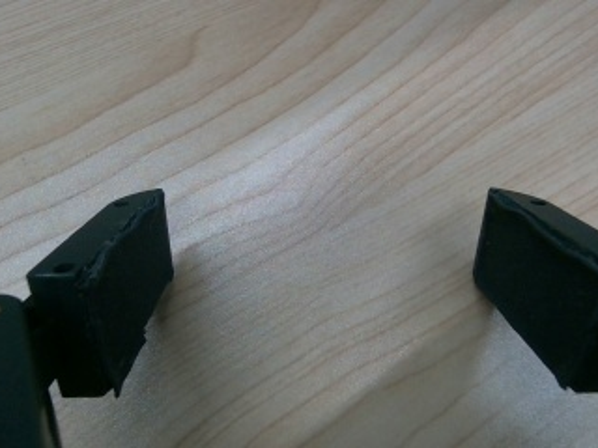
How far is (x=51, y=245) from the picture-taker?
10.7 centimetres

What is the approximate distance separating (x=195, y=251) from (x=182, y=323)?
19mm

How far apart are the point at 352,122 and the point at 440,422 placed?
0.085m

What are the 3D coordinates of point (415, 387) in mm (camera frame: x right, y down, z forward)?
(27, 38, 93)

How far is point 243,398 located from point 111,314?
3.9 cm

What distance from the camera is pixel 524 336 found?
81 millimetres

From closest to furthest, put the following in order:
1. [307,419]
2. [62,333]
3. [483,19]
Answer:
[62,333] → [307,419] → [483,19]

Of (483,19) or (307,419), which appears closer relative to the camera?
(307,419)

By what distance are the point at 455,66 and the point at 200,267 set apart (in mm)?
104

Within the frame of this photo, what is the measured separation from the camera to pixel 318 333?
3.87 inches

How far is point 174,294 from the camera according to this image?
0.334 ft

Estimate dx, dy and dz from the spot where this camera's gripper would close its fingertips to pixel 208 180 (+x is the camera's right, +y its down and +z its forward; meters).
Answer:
(-0.030, -0.008, 0.008)

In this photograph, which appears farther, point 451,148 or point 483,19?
point 483,19

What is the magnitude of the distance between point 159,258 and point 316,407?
0.159ft

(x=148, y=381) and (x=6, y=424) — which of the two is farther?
(x=148, y=381)

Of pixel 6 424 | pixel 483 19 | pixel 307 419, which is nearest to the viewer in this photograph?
pixel 6 424

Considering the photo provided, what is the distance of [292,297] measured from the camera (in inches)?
4.01

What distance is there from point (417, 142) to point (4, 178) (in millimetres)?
121

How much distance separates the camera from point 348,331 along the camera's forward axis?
0.323ft

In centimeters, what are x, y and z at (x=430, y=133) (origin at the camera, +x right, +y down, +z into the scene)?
(4.0, -2.8, 12.4)

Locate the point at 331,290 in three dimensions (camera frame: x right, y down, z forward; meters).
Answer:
(0.008, 0.017, 0.103)

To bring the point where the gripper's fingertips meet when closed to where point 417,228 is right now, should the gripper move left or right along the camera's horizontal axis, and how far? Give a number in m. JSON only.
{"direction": "right", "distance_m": 0.028}

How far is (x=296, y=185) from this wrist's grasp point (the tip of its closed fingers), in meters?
0.011

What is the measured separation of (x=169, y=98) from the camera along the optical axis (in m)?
0.128

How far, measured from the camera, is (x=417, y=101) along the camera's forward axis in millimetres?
128

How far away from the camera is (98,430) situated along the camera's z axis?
0.089m

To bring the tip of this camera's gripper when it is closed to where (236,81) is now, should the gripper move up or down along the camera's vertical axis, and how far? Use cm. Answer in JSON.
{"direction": "up", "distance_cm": 4.2}
